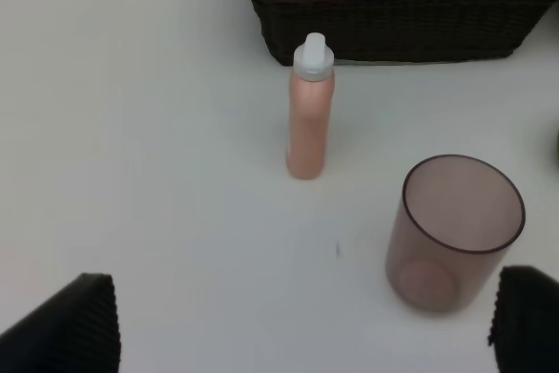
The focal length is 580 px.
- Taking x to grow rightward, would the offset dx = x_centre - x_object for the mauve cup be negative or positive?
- negative
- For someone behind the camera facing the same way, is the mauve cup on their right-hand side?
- yes
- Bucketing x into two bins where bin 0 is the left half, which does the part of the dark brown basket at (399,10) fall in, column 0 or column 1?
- column 1
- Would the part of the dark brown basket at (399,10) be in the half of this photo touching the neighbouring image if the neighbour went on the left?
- no
